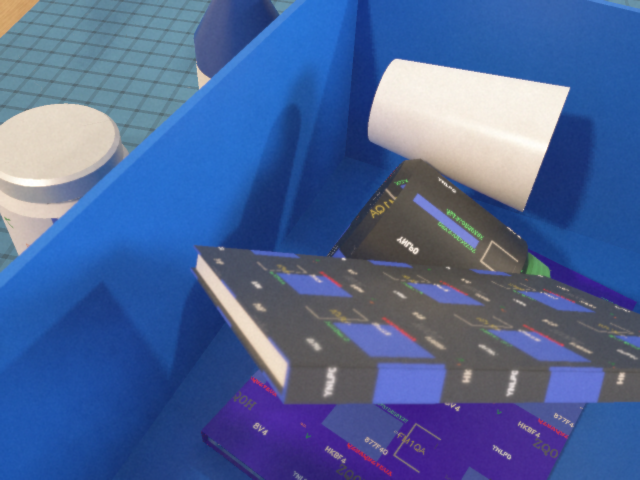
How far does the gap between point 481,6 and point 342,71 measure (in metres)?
0.102

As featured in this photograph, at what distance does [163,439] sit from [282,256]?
0.156 m

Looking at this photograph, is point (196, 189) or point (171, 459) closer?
point (196, 189)

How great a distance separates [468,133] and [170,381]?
210mm

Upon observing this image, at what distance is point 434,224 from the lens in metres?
0.321

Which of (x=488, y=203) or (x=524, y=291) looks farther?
(x=488, y=203)

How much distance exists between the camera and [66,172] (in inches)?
12.16

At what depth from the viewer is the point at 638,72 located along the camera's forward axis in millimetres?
390

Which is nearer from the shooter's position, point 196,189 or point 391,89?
point 196,189

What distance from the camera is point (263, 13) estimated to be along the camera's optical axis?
41.2cm

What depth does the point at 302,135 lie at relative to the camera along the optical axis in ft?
1.411

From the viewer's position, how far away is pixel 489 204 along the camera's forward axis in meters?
0.502

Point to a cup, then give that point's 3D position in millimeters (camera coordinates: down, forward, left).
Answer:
(468, 125), at (-58, 337, -75)

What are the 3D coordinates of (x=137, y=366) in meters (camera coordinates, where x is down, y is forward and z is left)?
(0.062, 0.329, 0.090)

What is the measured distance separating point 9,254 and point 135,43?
278 millimetres

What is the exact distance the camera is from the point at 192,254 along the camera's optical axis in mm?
342

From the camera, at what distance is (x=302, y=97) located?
0.407m

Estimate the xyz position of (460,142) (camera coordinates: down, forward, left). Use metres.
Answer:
(-0.050, 0.341, -0.072)
